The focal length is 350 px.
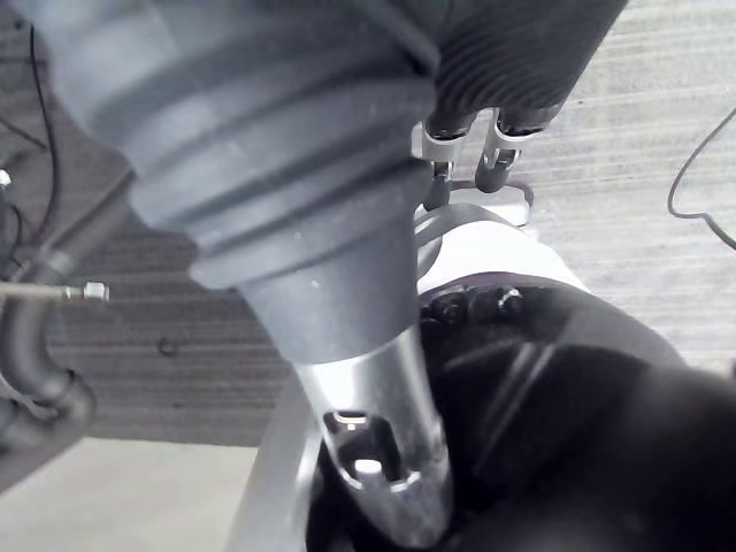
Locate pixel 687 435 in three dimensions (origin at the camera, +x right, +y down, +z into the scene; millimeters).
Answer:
(91, 41, 96)

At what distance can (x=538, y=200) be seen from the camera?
0.582 meters

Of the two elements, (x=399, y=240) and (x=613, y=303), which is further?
(x=613, y=303)

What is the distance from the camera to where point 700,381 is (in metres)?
0.103

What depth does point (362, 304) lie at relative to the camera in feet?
0.206

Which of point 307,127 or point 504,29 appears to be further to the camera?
point 504,29

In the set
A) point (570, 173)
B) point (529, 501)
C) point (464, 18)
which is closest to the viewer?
point (464, 18)

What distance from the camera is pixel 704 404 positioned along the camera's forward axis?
9.9 centimetres

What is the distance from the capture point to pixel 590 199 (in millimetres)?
573

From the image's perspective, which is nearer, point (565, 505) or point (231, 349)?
point (565, 505)

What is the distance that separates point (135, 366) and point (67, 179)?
38.8cm

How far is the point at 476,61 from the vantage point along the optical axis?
10.4cm

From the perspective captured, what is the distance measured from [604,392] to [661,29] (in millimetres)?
704

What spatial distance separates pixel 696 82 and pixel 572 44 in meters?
0.678

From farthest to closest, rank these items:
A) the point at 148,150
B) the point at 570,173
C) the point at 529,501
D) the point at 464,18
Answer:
1. the point at 570,173
2. the point at 529,501
3. the point at 464,18
4. the point at 148,150

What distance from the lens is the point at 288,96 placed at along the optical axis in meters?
0.046

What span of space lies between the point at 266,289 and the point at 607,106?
69.4 cm

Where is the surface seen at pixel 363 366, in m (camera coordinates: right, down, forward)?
(0.001, 0.014, 0.062)

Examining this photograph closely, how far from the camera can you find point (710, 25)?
0.508 m

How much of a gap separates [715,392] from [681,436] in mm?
18

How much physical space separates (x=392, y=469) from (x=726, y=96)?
2.638 feet

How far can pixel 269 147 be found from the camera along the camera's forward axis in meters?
0.046

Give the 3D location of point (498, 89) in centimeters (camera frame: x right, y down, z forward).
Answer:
(4.8, -6.9, 12.1)
